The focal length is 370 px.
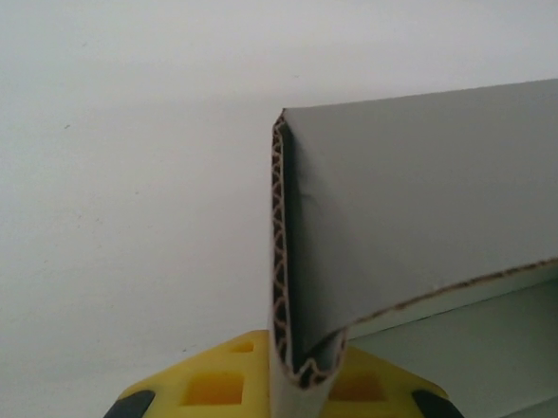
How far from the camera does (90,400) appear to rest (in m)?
0.169

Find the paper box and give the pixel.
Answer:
[423, 205]

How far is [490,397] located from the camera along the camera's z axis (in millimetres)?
179

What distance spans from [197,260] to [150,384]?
0.147 m

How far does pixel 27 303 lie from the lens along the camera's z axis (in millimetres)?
182

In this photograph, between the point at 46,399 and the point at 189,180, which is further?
the point at 189,180

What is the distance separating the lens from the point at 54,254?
0.196 metres

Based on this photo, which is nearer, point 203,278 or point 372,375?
point 372,375

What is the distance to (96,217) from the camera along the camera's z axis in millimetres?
210

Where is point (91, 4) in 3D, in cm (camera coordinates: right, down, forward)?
(-14.7, -16.1, 28.8)

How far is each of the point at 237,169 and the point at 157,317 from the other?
105mm

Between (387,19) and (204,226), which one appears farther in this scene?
(387,19)

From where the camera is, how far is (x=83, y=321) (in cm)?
18.4

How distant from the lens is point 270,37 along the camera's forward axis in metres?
0.312

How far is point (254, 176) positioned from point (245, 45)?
12.6cm

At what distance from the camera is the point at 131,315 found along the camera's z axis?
0.190 metres

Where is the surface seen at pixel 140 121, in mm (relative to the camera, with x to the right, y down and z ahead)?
(-92, -58, 246)

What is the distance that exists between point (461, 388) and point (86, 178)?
23.2cm
